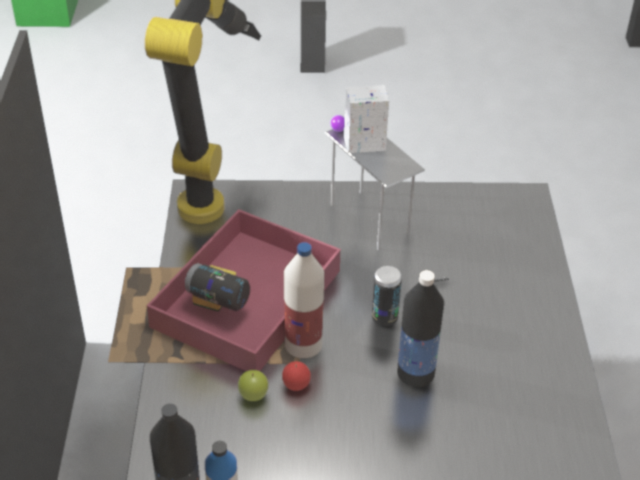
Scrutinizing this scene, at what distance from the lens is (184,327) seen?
2.523 meters

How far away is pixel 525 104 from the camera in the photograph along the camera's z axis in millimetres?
4493

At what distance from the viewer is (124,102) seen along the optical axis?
4458 millimetres

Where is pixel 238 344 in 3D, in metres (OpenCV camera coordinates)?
(-0.184, 0.236, 2.462)

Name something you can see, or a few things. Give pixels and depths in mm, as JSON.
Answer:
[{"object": "jar", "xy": [217, 286], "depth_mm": 2537}]

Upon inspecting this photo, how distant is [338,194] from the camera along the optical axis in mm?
2979

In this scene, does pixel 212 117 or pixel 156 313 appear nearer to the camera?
pixel 156 313

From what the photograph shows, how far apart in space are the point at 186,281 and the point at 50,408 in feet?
2.303

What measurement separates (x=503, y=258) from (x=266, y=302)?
2.057 feet

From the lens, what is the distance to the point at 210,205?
2883mm

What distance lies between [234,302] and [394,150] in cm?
57.8

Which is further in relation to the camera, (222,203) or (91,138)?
(91,138)

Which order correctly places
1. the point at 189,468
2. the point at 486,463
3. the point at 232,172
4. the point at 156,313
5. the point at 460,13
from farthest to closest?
the point at 460,13, the point at 232,172, the point at 156,313, the point at 486,463, the point at 189,468

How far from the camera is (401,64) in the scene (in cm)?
469.9

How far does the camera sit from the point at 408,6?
16.602 ft

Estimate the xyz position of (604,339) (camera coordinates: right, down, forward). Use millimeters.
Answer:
(921, 322, 3526)

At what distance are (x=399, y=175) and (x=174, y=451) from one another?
959 millimetres

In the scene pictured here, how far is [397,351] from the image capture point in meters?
2.558
